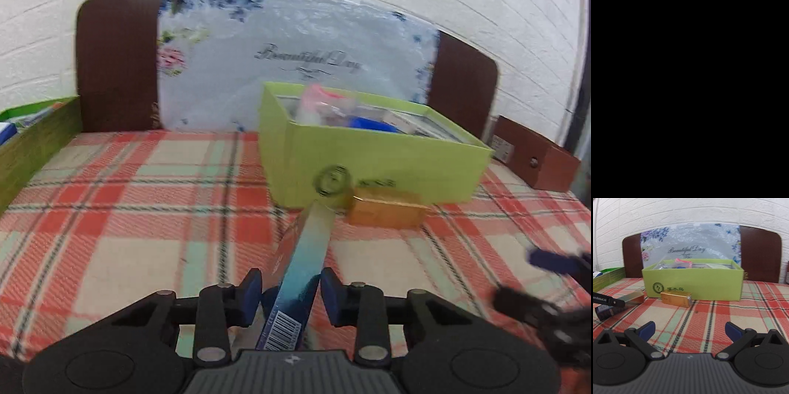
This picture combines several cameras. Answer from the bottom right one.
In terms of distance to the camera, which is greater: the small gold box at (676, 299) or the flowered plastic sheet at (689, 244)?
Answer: the flowered plastic sheet
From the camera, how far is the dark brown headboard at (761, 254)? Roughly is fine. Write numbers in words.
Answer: fifteen inches
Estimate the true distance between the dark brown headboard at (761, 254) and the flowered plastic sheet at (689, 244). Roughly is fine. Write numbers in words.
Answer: twelve inches
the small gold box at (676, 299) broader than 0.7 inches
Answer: yes
